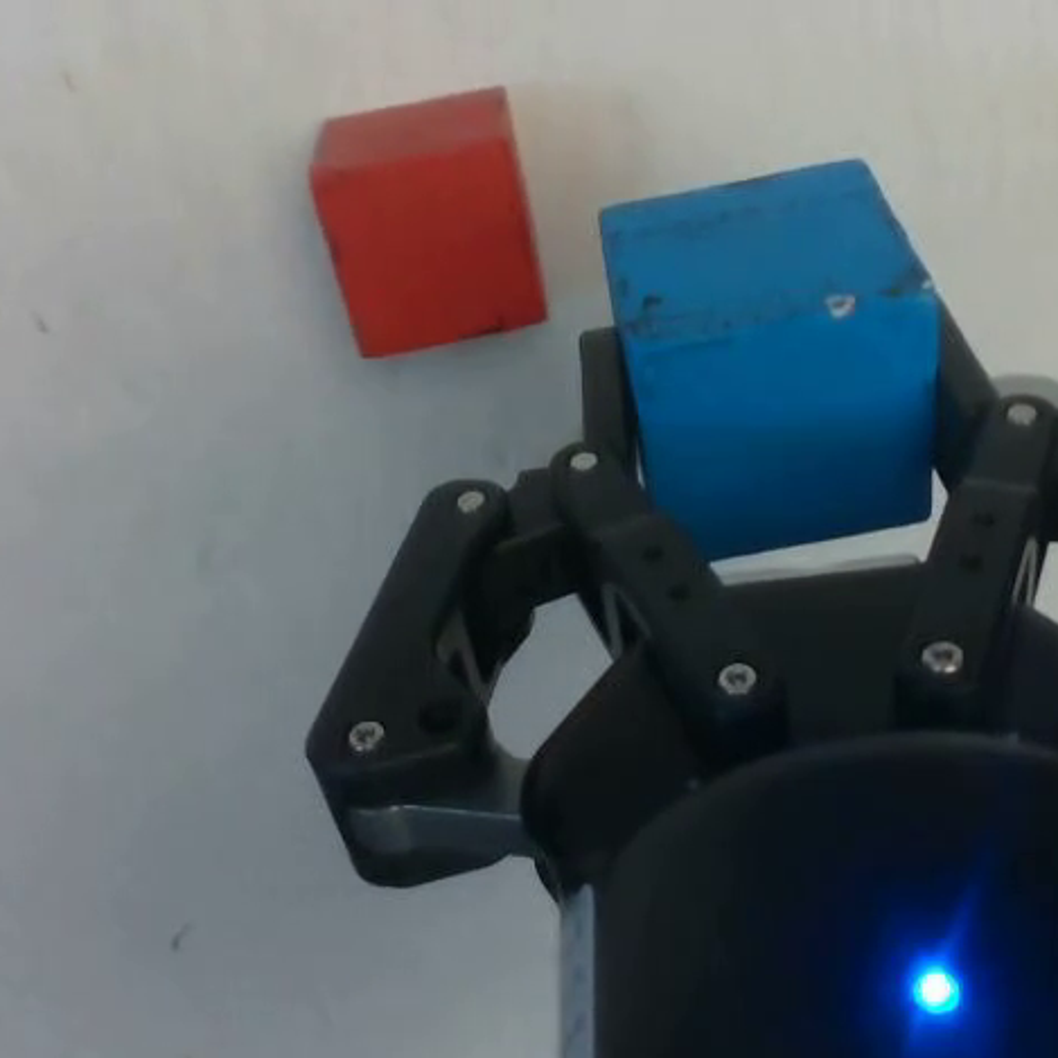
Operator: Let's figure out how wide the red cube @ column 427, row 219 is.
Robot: ~49 mm
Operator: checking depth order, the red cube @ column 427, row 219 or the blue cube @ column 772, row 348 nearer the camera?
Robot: The blue cube
